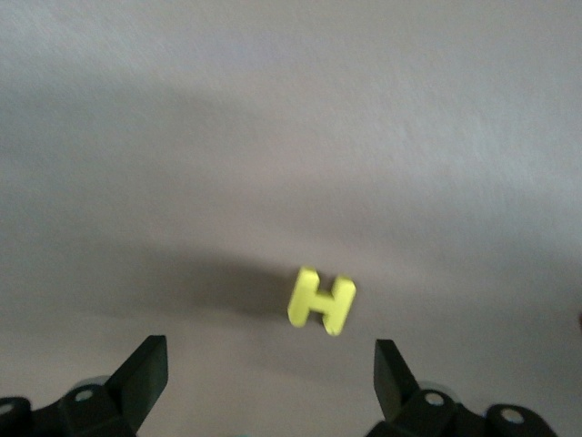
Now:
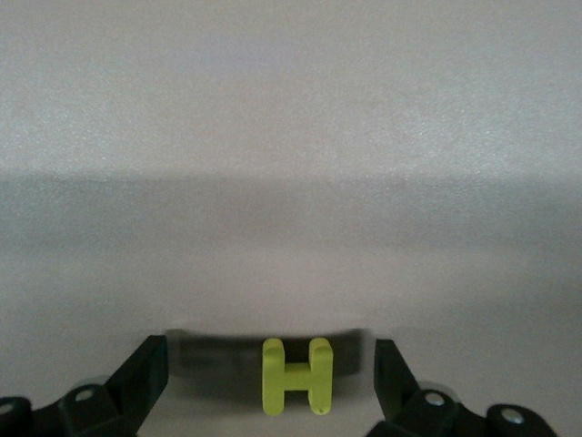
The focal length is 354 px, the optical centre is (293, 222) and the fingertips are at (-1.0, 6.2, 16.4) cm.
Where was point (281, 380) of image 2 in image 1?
[309, 299]
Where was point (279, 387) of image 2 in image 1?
[306, 305]
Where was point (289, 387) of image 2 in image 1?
[314, 307]
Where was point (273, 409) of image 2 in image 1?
[297, 320]
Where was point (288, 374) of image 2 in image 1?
[316, 296]
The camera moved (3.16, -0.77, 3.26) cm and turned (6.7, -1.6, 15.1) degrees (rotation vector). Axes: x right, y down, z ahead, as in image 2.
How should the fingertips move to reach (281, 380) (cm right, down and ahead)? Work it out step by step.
Match in image 1: (309, 299)
Lens distortion: small
Corrected for the turn = (309, 299) rotated by (-6.7, 1.6, -15.1) degrees = (345, 335)
Disparity in x = 345 - 281 = 64 px
Pixels from centre = 345 - 293 = 52 px
Depth = (focal length * move right - pixels from centre * move ahead) / disparity = (354 * 3.16 - 52 * 3.26) / 64 = (1118.64 - 169.52) / 64 = 949.12 / 64 = 14.8 cm
Right of the camera = (x - centre x) * depth / focal length = (281 - 293) * 14.8 / 354 = -0.5 cm
Down from the camera = (y - centre y) * depth / focal length = (380 - 222) * 14.8 / 354 = 6.6 cm
From the fingertips = (right, down, depth) - fingertips = (-0.5, 6.6, 14.8) - (-1.0, 6.2, 16.4) = (0.5, 0.4, -1.6) cm
Would the fingertips close on that exact spot? yes
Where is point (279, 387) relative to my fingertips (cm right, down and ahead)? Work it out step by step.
Match in image 1: (306, 305)
Lens distortion: small
Corrected for the turn = (306, 305) rotated by (-6.7, 1.6, -15.1) degrees = (344, 342)
Disparity in x = 344 - 279 = 65 px
Pixels from centre = 344 - 293 = 51 px
Depth = (focal length * move right - pixels from centre * move ahead) / disparity = (354 * 3.16 - 51 * 3.26) / 65 = (1118.64 - 166.26) / 65 = 952.38 / 65 = 14.7 cm
Right of the camera = (x - centre x) * depth / focal length = (279 - 293) * 14.7 / 354 = -0.6 cm
Down from the camera = (y - centre y) * depth / focal length = (387 - 222) * 14.7 / 354 = 6.9 cm
From the fingertips = (right, down, depth) - fingertips = (-0.6, 6.9, 14.7) - (-1.0, 6.2, 16.4) = (0.4, 0.7, -1.7) cm
Would the fingertips close on that exact spot? yes
